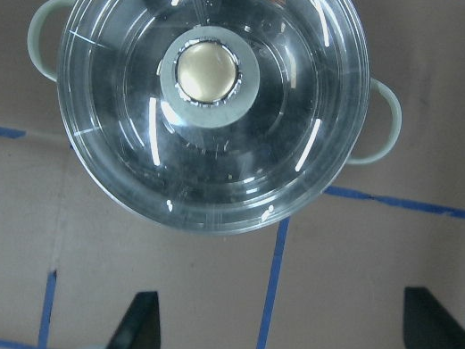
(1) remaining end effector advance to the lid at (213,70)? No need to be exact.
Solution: 112 mm
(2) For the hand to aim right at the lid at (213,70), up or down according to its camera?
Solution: up
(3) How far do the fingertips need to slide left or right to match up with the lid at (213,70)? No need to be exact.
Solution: 34 mm left
